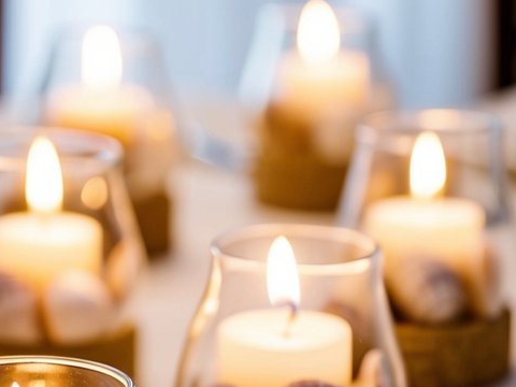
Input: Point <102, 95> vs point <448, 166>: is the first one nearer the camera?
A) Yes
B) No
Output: B)
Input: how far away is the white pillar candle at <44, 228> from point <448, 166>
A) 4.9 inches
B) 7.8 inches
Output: B)
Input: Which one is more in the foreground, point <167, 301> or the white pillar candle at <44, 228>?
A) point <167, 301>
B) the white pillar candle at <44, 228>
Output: B)
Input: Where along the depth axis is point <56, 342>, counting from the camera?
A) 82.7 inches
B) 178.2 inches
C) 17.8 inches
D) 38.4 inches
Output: D)
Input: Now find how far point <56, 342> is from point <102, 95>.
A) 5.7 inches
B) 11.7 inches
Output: B)
